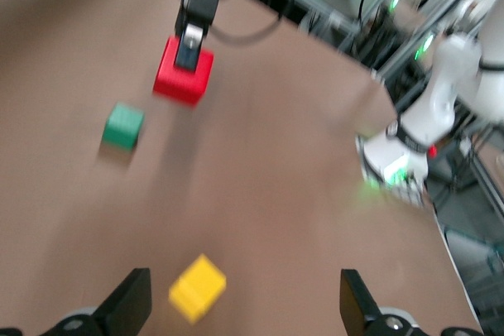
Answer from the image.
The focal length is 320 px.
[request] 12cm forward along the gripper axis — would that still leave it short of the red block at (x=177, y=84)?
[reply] yep
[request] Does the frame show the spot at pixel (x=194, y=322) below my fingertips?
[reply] yep
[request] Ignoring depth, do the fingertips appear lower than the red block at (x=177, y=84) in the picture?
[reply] yep
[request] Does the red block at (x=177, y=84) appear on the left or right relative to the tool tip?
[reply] left
